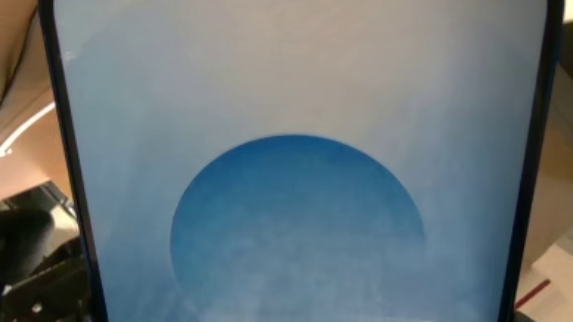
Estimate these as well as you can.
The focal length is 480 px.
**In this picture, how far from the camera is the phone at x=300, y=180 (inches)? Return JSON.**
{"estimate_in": 3.1}

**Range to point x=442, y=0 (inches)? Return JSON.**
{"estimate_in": 2.7}

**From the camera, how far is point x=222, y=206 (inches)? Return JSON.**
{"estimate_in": 3.2}

